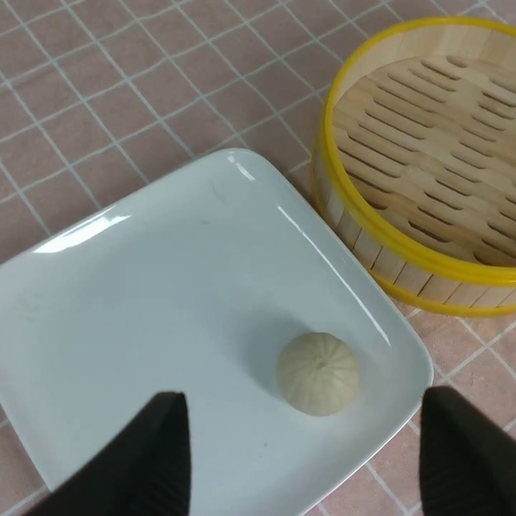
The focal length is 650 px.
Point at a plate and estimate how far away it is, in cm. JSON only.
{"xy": [157, 302], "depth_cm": 45.1}
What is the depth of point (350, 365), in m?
0.40
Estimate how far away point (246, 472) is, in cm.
40.3
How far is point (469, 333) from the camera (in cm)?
46.2
